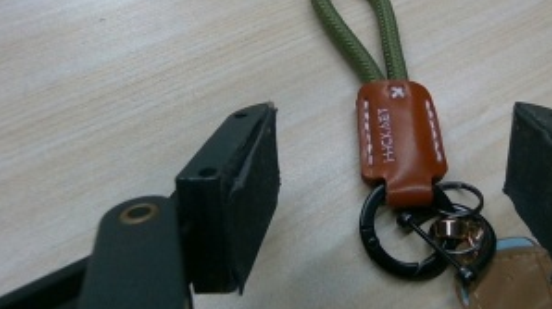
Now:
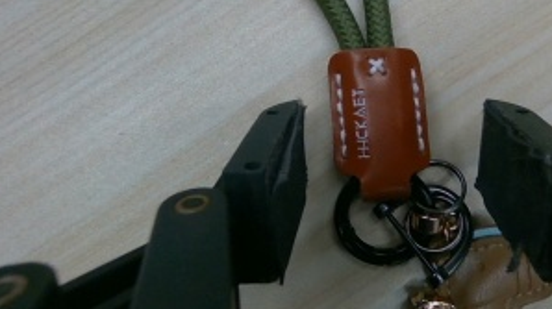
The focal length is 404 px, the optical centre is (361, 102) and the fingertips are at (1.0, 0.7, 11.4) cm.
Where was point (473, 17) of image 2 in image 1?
[470, 79]
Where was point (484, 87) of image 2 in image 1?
[487, 128]
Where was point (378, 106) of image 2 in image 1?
[400, 120]
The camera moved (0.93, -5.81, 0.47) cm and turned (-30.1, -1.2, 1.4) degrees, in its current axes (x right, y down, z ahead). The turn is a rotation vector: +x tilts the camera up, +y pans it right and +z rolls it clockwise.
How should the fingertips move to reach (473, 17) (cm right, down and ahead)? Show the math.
Same point in image 1: (470, 79)
Lens distortion: small
With the camera's turn undone = (470, 79) rotated by (30.1, 1.2, -1.4) degrees = (498, -169)
Disparity in y = -169 − 17 = -186 px
Pixels from centre = -169 − 102 = -271 px
Depth = (focal length × move down − pixels from centre × move ahead) ÷ disparity = (404 × (-5.81) − (-271) × 0.47) ÷ (-186) = (-2347.24 − (-127.37)) ÷ (-186) = -2219.87 ÷ (-186) = 11.9 cm
Right of the camera = (x − centre x) × depth ÷ focal length = (473 − 361) × 11.9 ÷ 404 = 3.3 cm
Down from the camera = (y − centre y) × depth ÷ focal length = (17 − 102) × 11.9 ÷ 404 = -2.5 cm
Offset = (right, down, depth) − fingertips = (3.3, -2.5, 11.9) − (1.0, 0.7, 11.4) = (2.3, -3.2, 0.5) cm
Between the fingers? no
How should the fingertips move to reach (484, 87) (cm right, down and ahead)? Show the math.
Same point in image 1: (487, 128)
Lens distortion: small
With the camera's turn undone = (487, 128) rotated by (30.1, 1.2, -1.4) degrees = (510, -103)
Disparity in y = -103 − 87 = -190 px
Pixels from centre = -103 − 102 = -205 px
Depth = (focal length × move down − pixels from centre × move ahead) ÷ disparity = (404 × (-5.81) − (-205) × 0.47) ÷ (-190) = (-2347.24 − (-96.35)) ÷ (-190) = -2250.89 ÷ (-190) = 11.8 cm
Right of the camera = (x − centre x) × depth ÷ focal length = (484 − 361) × 11.8 ÷ 404 = 3.6 cm
Down from the camera = (y − centre y) × depth ÷ focal length = (87 − 102) × 11.8 ÷ 404 = -0.4 cm
Offset = (right, down, depth) − fingertips = (3.6, -0.4, 11.8) − (1.0, 0.7, 11.4) = (2.6, -1.1, 0.4) cm
Between the fingers? maybe
